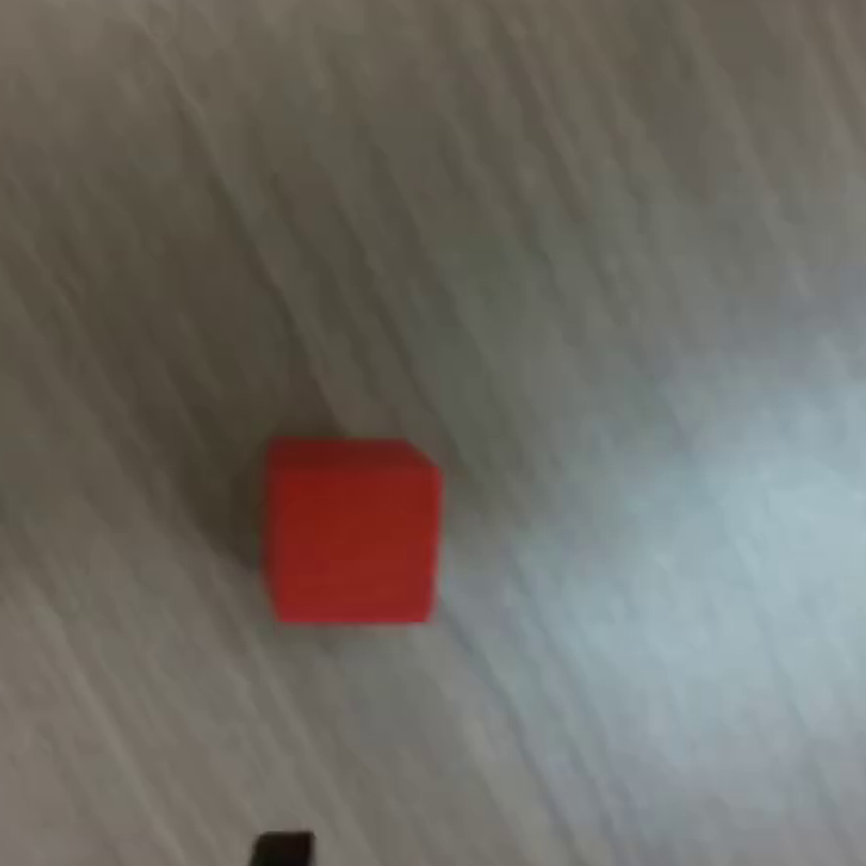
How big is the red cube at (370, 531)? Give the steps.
Real span: about 2.7 cm
Endpoints: (266, 530), (438, 533)
Apparent span = sqrt((438 - 266)^2 + (533 - 530)^2) = 172 px
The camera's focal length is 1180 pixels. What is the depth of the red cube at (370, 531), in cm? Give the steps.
Distance from the camera = focal length * real span / apparent span = 1180 * 2.7 / 172 = 18.5 cm
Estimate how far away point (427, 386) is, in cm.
20.7
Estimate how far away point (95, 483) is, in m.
0.199
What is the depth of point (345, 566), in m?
0.183
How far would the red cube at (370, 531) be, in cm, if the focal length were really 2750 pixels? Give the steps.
Distance from the camera = focal length * real span / apparent span = 2750 * 2.7 / 172 = 43.2 cm
